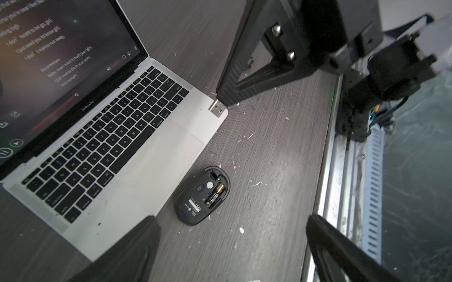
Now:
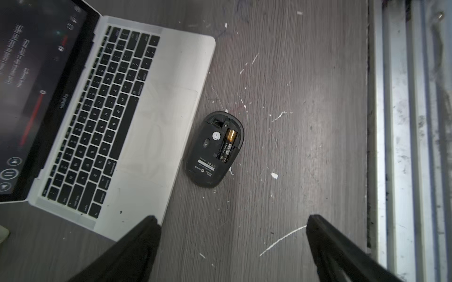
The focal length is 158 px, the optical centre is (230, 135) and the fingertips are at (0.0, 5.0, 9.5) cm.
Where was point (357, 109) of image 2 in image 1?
[308, 198]
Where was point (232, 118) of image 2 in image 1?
[224, 174]
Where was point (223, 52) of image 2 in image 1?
[231, 122]
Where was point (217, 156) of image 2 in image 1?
[204, 201]
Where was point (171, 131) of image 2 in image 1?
[173, 165]
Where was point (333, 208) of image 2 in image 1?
[277, 271]
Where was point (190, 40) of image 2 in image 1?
[210, 103]
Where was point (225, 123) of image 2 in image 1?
[219, 177]
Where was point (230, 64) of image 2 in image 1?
[233, 132]
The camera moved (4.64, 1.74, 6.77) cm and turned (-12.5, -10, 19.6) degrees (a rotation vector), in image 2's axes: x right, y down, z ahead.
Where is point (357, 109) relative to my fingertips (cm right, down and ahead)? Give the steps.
In image 1: (308, 198)
Lens distortion: small, but non-square pixels can throw off triangulation
Estimated depth ≈ 21.5 cm
Right of the camera ≈ 17.4 cm
Down from the camera ≈ -3.3 cm
From the fingertips = (right, down, depth) - fingertips = (17.4, -3.3, 21.5) - (0.0, 5.0, 9.5) = (17.4, -8.3, 12.0) cm
Between the fingers? no
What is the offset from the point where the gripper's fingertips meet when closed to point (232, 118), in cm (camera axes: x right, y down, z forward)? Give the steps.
In image 1: (224, 174)
Lens distortion: small
With the camera's turn undone = (224, 174) rotated by (12.5, 10, -19.6) degrees = (259, 135)
Parallax in x = 259 - 232 = 27 px
Pixels from centre = 259 - 230 = 29 px
Depth = (focal length · move right - pixels from centre · move ahead) / parallax = (158 · 4.64 - 29 · 6.77) / 27 = (733.12 - 196.33) / 27 = 536.79 / 27 = 19.9 cm
Right of the camera ≈ 0.2 cm
Down from the camera ≈ -2.0 cm
From the fingertips = (right, down, depth) - fingertips = (0.2, -2.0, 19.9) - (0.0, 5.0, 9.5) = (0.2, -7.0, 10.4) cm
Between the fingers? no
